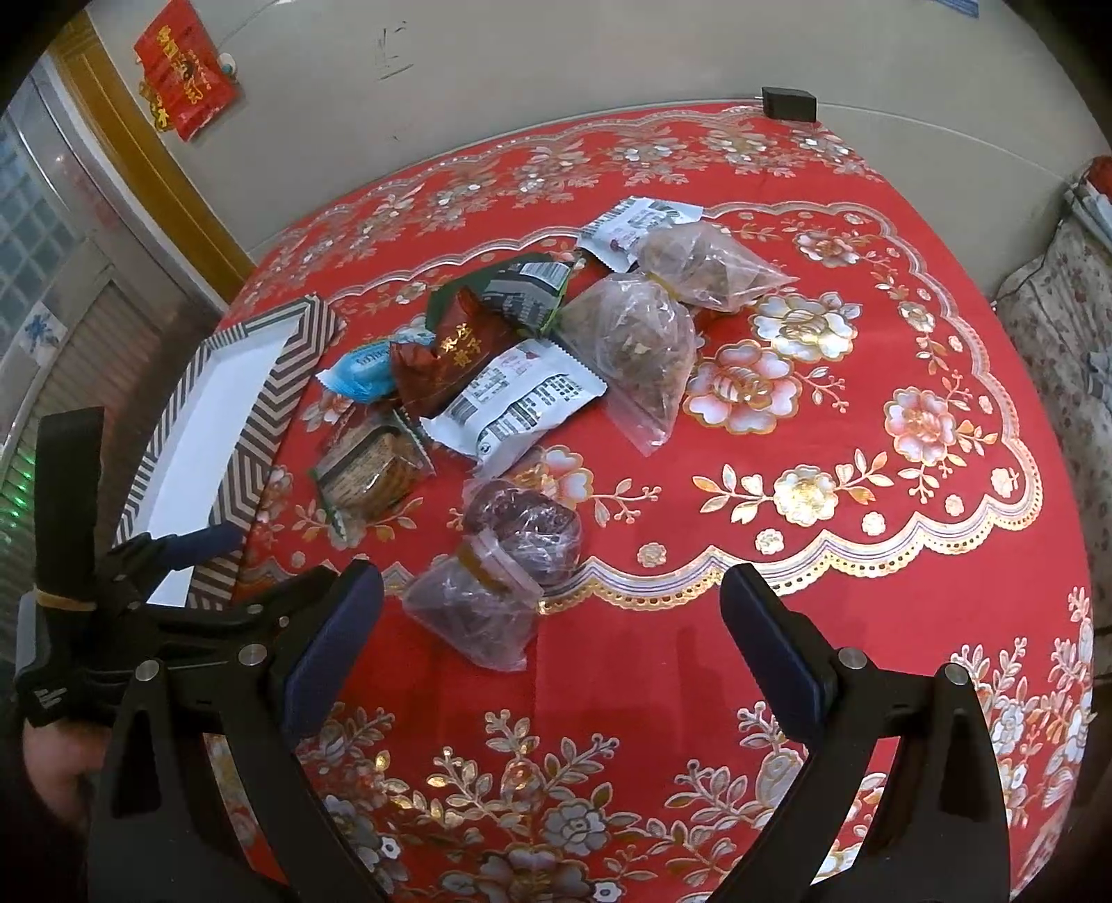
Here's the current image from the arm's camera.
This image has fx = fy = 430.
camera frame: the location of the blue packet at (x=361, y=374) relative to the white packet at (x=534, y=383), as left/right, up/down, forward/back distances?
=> left 9.7 cm; up 1.0 cm; forward 1.0 cm
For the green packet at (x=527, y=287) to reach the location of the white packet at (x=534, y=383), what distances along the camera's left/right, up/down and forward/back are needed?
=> right 0.5 cm; down 5.8 cm; back 1.6 cm
